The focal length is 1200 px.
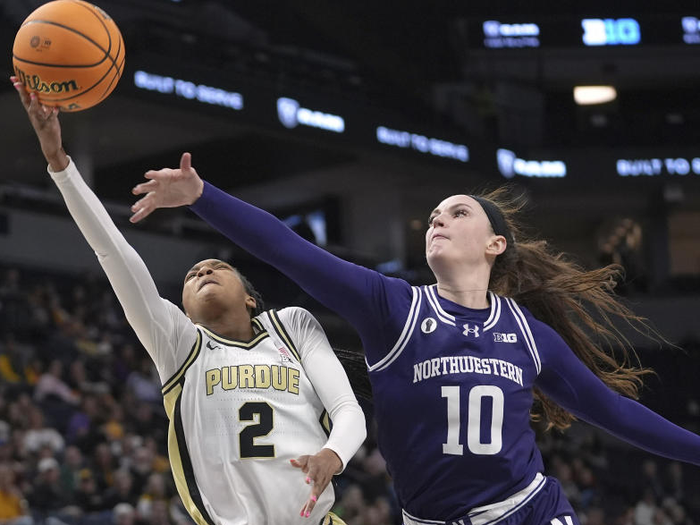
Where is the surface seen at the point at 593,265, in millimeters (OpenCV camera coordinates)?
(6576, 72, 32566)

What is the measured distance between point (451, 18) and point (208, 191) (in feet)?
87.4

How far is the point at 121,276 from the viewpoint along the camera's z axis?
4258mm

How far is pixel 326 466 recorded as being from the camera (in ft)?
12.5

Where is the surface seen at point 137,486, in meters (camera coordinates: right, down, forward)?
(-2.02, 2.13, 11.46)

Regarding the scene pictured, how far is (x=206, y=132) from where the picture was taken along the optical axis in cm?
2421

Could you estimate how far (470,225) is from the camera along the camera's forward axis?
453 centimetres

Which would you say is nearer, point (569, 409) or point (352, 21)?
point (569, 409)

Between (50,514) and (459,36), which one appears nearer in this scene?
(50,514)

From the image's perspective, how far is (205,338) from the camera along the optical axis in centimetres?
455

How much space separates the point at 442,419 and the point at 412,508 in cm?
35

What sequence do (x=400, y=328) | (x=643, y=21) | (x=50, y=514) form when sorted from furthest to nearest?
(x=643, y=21) → (x=50, y=514) → (x=400, y=328)

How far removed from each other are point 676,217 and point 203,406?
96.9 ft

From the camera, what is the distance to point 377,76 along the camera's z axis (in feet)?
97.3

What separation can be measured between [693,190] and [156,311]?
26917mm

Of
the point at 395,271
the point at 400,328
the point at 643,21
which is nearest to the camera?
the point at 400,328

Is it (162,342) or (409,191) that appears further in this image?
(409,191)

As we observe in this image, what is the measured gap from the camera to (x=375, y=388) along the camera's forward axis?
14.2 ft

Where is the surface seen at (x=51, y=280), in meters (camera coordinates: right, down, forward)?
(-4.77, 0.29, 19.25)

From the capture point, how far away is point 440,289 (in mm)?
4497

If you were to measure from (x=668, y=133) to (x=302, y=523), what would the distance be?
25715 mm

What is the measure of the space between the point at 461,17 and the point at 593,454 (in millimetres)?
13006

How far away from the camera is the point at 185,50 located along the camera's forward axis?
878 inches
